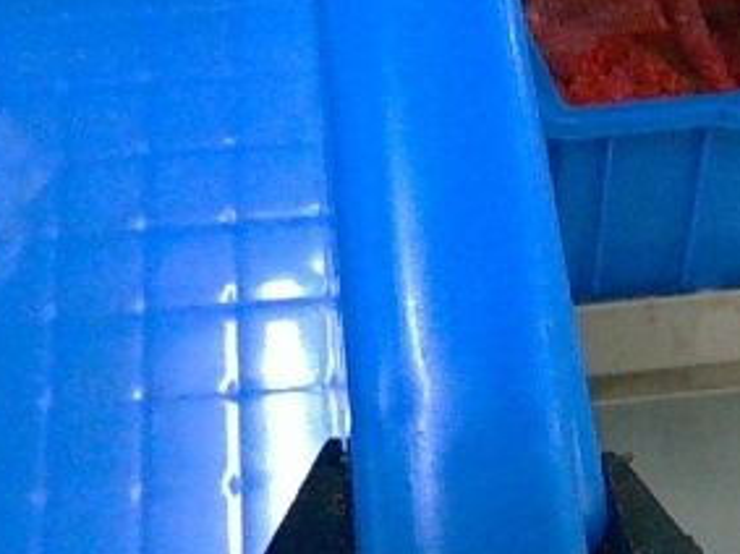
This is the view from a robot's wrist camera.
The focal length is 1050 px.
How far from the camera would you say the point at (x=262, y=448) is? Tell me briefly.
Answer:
I'd estimate 23.5 cm.
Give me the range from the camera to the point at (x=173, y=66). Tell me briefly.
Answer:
Roughly 26.9 cm from the viewpoint.
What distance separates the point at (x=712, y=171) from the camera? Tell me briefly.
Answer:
Close to 73.1 cm.
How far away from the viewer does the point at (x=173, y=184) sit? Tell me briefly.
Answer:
Maybe 26.0 cm.
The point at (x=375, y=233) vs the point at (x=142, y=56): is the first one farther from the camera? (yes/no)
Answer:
no
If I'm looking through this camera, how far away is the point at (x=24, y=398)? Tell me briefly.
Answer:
Depth: 23.9 cm.
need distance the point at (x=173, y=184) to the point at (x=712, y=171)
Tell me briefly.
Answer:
55.5 cm
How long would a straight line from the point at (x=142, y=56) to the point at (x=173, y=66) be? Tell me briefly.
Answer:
They're about 0.9 cm apart.
